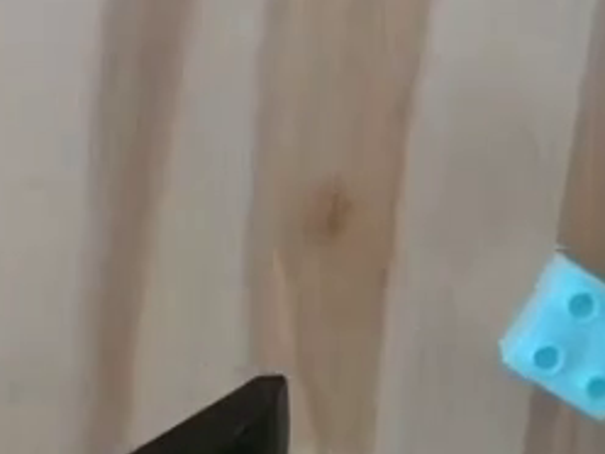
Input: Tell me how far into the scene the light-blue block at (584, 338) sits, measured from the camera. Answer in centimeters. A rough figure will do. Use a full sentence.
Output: The estimated depth of the light-blue block at (584, 338) from the camera is 20 centimeters.
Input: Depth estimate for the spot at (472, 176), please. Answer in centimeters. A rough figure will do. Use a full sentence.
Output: The distance from the camera to the spot at (472, 176) is 22 centimeters.
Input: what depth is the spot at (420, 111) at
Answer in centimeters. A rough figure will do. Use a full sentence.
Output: The camera is separated from the spot at (420, 111) by 22 centimeters.
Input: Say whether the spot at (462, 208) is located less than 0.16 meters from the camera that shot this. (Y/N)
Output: N
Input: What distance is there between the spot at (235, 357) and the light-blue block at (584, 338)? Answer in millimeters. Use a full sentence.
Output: The direct distance between the spot at (235, 357) and the light-blue block at (584, 338) works out to 99 millimeters.
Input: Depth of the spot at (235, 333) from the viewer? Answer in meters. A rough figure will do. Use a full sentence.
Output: The estimated depth of the spot at (235, 333) from the camera is 0.23 meters.
